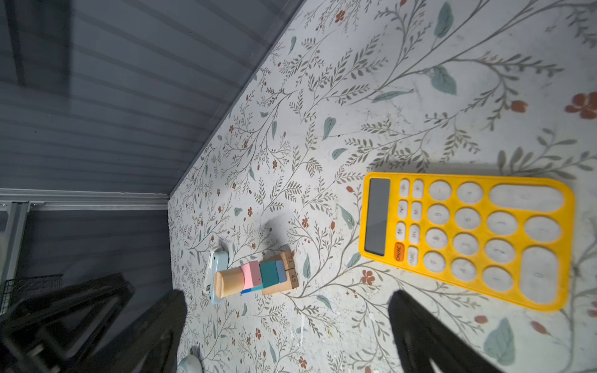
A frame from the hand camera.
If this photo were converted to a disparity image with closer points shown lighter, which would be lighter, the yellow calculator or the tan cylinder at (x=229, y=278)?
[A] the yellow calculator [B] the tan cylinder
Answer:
[A] the yellow calculator
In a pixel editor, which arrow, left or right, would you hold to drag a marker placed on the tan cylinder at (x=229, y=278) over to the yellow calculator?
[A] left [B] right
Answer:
[B] right
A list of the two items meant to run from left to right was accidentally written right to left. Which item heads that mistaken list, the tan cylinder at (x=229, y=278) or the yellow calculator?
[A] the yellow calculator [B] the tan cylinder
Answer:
[A] the yellow calculator
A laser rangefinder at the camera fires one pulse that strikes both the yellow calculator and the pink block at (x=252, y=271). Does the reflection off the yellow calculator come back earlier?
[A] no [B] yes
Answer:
[B] yes
